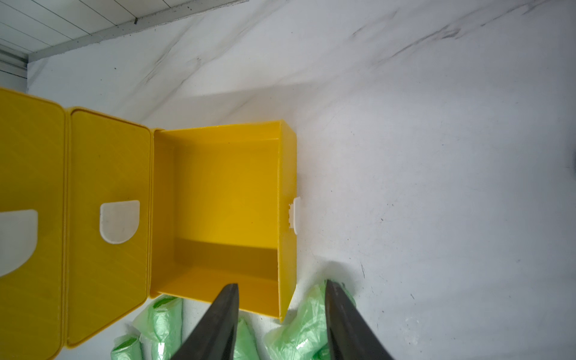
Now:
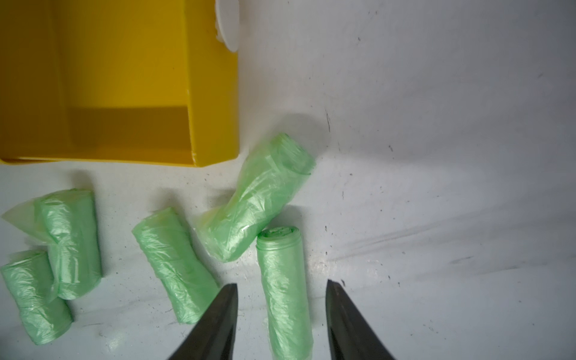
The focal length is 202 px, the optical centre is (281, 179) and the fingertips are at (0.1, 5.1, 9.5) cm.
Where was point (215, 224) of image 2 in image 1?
[281, 345]
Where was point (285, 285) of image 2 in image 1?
out of view
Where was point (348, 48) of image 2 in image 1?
[374, 224]
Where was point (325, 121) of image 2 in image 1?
[360, 270]
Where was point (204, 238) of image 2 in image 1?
[272, 354]
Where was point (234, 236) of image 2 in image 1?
[296, 358]
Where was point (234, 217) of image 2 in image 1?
[296, 343]
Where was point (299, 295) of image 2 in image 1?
out of view
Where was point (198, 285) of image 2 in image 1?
out of view
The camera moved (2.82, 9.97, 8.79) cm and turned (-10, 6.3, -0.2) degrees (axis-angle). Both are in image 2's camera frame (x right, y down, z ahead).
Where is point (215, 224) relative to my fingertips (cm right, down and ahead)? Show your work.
Same point in image 1: (281, 345)
Lens distortion: small, but non-square pixels can throw off triangulation
Estimated depth ≈ 16.8 cm
Right of the camera ≈ -5.5 cm
Down from the camera ≈ 3.4 cm
Offset = (right, down, depth) - fingertips = (-5.5, 3.4, 16.8) - (0.1, 5.1, 9.5) = (-5.6, -1.7, 7.3) cm
Is that point where the fingertips would close? no
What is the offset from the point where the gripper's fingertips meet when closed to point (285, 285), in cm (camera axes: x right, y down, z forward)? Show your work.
Same point in image 1: out of view, so can't triangulate
Estimated depth ≈ 16.1 cm
Right of the camera ≈ 0.3 cm
Down from the camera ≈ 7.9 cm
Offset = (right, down, depth) - fingertips = (0.3, 7.9, 16.1) - (0.1, 5.1, 9.5) = (0.2, 2.8, 6.6) cm
Is that point where the fingertips would close? no
